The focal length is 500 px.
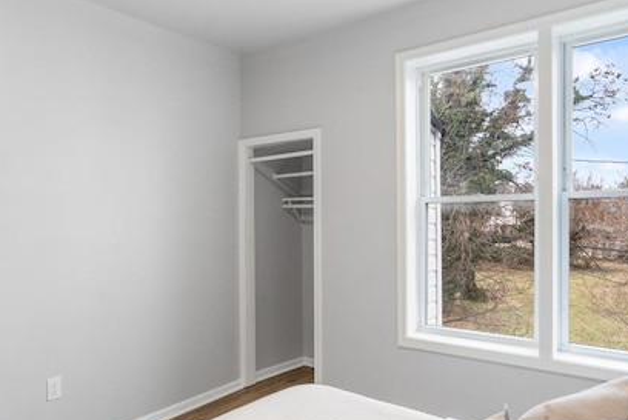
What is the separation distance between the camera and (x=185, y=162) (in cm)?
355

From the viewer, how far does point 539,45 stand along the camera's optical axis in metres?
2.72

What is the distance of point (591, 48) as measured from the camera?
2.70m

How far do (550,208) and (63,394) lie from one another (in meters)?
2.90

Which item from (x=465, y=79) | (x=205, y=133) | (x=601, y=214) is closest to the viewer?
(x=601, y=214)

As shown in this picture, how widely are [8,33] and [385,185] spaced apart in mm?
2261

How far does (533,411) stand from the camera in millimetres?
1216

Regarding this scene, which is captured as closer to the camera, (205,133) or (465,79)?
(465,79)

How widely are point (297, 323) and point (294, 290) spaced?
12.8 inches

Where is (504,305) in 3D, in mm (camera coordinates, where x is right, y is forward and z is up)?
(1121, 2907, -569)

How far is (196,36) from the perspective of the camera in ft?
11.8

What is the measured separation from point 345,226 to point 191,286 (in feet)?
3.92

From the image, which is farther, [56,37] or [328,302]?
[328,302]

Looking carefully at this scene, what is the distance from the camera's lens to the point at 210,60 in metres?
3.77

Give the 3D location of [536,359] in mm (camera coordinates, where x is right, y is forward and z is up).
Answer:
(1193, 2620, -806)

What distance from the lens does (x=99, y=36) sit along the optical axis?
307 cm

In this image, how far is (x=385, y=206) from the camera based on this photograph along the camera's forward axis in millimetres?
3199

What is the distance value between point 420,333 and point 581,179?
1.28 metres

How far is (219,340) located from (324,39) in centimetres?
232

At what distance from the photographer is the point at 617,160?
2.60 metres

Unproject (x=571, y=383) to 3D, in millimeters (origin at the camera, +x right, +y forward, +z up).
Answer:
(1331, 2514, -903)

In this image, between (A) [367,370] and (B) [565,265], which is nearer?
(B) [565,265]

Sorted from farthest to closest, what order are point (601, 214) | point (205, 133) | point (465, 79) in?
point (205, 133) > point (465, 79) > point (601, 214)
